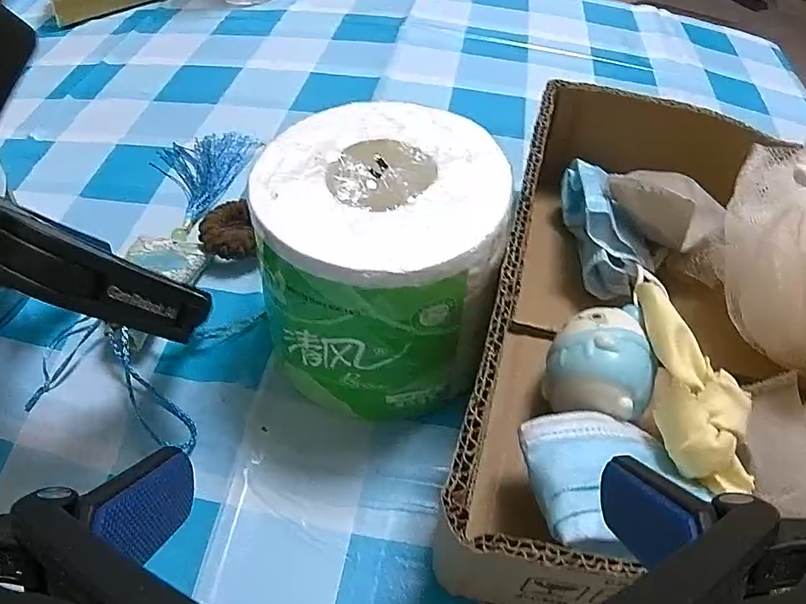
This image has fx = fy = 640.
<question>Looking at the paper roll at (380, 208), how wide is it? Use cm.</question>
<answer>8.6cm.</answer>
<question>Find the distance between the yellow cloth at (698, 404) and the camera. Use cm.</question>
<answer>21.1cm.</answer>
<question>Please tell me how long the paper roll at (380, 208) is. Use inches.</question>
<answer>5.2in.</answer>
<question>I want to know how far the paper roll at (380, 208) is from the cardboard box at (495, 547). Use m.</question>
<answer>0.119m.</answer>
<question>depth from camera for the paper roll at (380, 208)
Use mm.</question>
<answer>220mm.</answer>
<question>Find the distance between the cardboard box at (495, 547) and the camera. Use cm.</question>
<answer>17.3cm.</answer>
